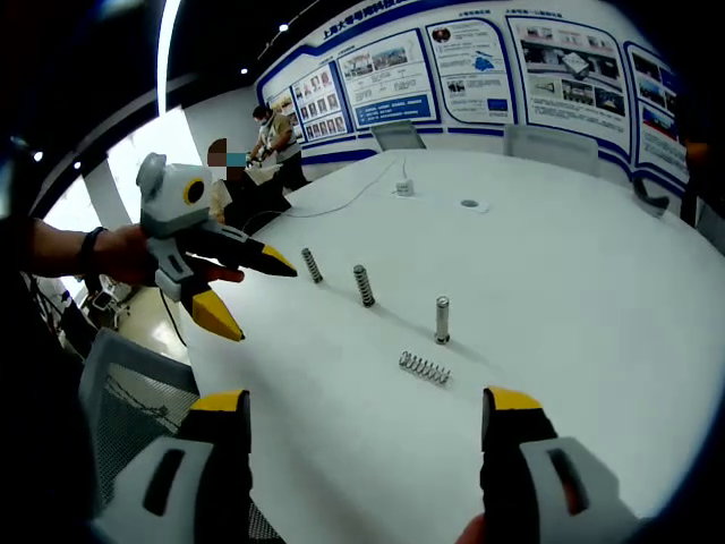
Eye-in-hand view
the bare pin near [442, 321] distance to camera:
21.7 centimetres
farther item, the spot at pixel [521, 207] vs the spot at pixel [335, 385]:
The spot at pixel [521, 207]
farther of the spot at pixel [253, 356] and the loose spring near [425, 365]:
The spot at pixel [253, 356]
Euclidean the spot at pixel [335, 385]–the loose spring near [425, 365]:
9.2 centimetres
